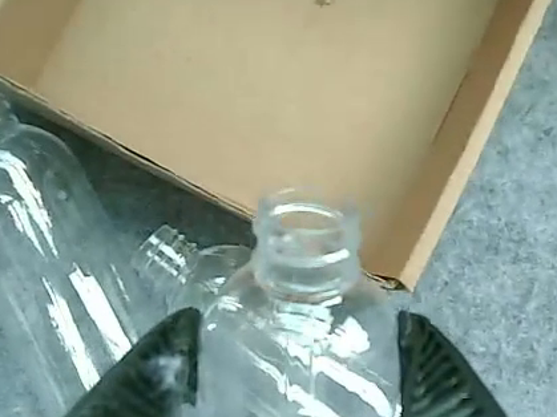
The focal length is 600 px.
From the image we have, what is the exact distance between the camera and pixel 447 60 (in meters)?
0.23

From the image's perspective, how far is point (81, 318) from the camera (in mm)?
212

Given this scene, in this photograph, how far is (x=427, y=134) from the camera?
0.23 m

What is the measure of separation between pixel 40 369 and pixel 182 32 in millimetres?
130

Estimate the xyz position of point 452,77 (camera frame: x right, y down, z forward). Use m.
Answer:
(0.068, -0.051, 0.232)

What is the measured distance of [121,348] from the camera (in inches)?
8.34

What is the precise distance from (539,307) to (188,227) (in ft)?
0.45

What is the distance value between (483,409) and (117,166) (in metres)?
0.16

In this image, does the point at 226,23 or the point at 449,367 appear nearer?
the point at 449,367

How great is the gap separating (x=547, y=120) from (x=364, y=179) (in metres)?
0.08

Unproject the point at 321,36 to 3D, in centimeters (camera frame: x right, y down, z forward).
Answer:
(1.6, -6.6, 23.1)

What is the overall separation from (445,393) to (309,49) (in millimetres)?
162

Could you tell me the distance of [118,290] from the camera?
0.703ft

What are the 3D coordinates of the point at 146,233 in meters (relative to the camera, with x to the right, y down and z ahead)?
(-0.047, 0.009, 0.218)

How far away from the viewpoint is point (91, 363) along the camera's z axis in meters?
0.21

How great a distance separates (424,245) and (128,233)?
10.5 centimetres

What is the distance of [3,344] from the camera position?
0.21 metres

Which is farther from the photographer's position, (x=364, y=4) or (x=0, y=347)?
(x=364, y=4)

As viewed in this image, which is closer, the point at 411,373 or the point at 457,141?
the point at 411,373

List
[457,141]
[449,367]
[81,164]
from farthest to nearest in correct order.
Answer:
[81,164] → [457,141] → [449,367]

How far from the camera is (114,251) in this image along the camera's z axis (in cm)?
21.6

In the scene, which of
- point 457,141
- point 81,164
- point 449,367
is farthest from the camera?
point 81,164

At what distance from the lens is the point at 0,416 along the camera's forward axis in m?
0.21
